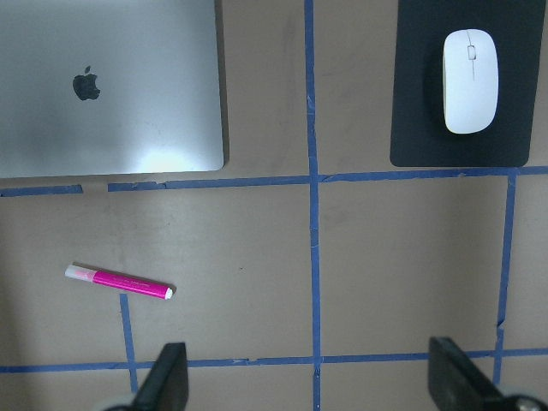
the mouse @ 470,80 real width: 6.2 centimetres
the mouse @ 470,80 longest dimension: 11.3 centimetres
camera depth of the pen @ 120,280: 49.7 centimetres
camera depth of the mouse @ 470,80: 43.5 centimetres
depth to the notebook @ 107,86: 45.3 centimetres
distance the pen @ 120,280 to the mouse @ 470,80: 47.5 centimetres
